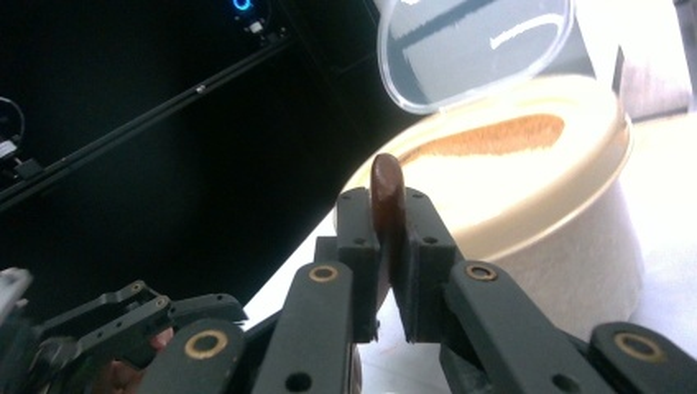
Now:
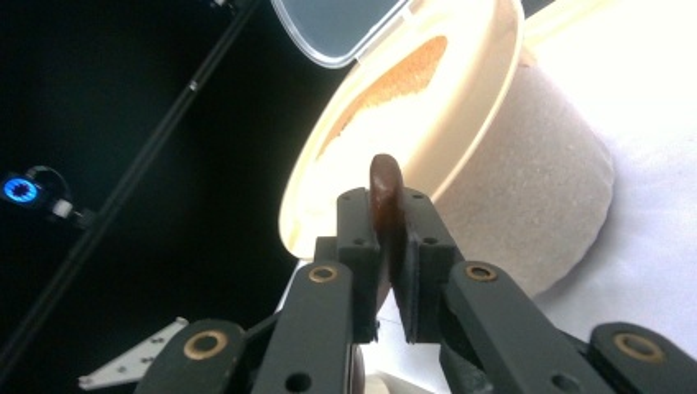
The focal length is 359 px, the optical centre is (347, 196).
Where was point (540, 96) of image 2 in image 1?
[620, 186]
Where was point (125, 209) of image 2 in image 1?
[76, 176]
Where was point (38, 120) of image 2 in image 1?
[27, 55]
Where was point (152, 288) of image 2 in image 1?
[63, 270]
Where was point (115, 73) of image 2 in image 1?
[131, 46]
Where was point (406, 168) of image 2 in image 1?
[538, 196]
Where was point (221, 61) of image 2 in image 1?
[235, 79]
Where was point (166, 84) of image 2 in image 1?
[175, 77]
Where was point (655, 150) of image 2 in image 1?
[671, 269]
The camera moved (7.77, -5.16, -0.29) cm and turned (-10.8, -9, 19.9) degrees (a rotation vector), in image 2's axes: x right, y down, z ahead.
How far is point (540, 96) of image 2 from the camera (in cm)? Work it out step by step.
Same point in image 1: (620, 186)
Lens distortion: small
Without the rotation = (620, 186) rotated by (10.8, 9, -19.9) degrees = (702, -13)
Parallax in x = 702 - 540 = 162 px
Pixels from centre = 702 - 347 = 355 px
Depth = (focal length * move right - pixels from centre * move ahead) / parallax = (359 * 7.77 - 355 * (-0.29)) / 162 = (2789.43 - (-102.95)) / 162 = 2892.38 / 162 = 17.9 cm
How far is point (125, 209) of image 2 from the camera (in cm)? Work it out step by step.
Same point in image 1: (76, 176)
Lens distortion: small
Without the rotation = (76, 176) rotated by (10.8, 9, -19.9) degrees = (151, 190)
Parallax in x = 151 - 125 = 26 px
Pixels from centre = 151 - 347 = -196 px
Depth = (focal length * move right - pixels from centre * move ahead) / parallax = (359 * 7.77 - (-196) * (-0.29)) / 26 = (2789.43 - 56.84) / 26 = 2732.59 / 26 = 105.1 cm
